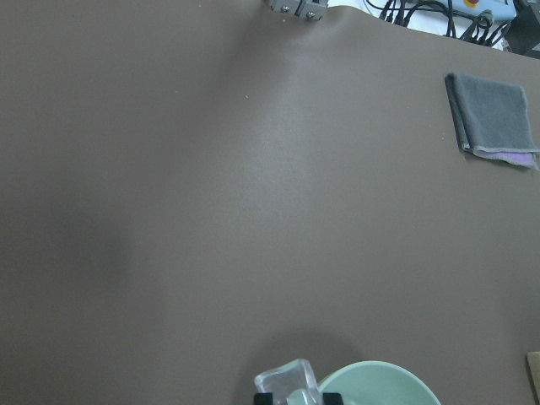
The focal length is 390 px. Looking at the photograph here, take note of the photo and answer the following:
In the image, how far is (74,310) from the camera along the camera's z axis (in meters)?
0.294

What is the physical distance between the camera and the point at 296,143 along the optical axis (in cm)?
41.3

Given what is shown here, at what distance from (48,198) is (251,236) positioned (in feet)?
0.562

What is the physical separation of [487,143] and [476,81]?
0.321 feet

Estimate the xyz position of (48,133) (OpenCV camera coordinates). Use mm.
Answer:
(-190, -61, 335)

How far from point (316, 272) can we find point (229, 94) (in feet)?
0.660

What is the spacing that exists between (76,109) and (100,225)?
0.367 ft

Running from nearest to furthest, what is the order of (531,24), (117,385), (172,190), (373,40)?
(117,385), (172,190), (373,40), (531,24)

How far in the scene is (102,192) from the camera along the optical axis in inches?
13.05

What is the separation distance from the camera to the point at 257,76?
0.428 metres

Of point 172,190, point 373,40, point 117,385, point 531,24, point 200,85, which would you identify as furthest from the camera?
point 531,24

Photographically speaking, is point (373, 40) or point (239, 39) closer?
point (239, 39)

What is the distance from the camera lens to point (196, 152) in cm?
37.3

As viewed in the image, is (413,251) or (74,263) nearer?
(74,263)

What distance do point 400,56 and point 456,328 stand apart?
1.120ft

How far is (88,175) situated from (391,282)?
0.981ft

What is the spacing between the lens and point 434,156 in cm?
47.0

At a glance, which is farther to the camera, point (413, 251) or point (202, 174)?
point (413, 251)

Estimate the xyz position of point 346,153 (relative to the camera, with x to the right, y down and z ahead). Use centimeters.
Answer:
(8.3, -5.7, 42.9)

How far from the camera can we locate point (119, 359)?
0.292m

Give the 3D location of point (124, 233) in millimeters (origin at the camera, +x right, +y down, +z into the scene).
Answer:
(-121, 24, 326)

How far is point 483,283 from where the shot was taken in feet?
1.396

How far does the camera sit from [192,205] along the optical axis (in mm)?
353
